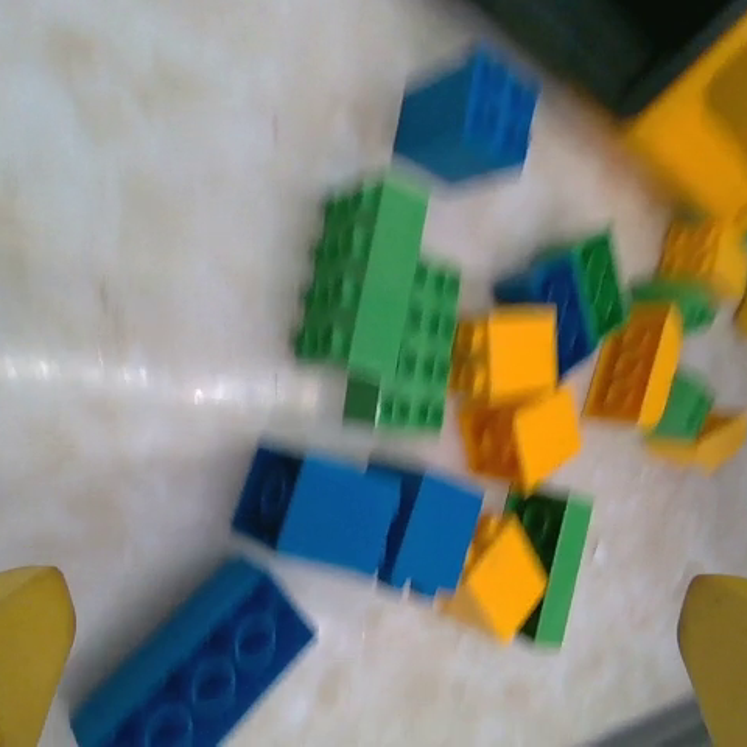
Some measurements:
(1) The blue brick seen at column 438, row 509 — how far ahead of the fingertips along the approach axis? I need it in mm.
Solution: 100 mm
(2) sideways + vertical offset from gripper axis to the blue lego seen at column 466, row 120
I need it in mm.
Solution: right by 30 mm, up by 60 mm
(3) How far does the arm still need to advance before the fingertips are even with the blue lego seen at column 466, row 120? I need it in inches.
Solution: 6.0 in
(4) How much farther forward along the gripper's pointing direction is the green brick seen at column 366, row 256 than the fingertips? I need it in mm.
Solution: 118 mm
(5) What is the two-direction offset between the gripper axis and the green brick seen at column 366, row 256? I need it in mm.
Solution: left by 3 mm, up by 23 mm
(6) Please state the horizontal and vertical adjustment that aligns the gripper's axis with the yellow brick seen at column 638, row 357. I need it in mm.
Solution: right by 131 mm, down by 52 mm
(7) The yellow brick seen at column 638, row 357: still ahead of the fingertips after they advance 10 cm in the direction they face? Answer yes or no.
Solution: yes
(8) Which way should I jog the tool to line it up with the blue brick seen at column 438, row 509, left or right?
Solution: right
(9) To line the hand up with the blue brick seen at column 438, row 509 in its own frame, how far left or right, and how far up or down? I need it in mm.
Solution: right by 21 mm, down by 60 mm
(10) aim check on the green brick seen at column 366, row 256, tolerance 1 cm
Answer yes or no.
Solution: no
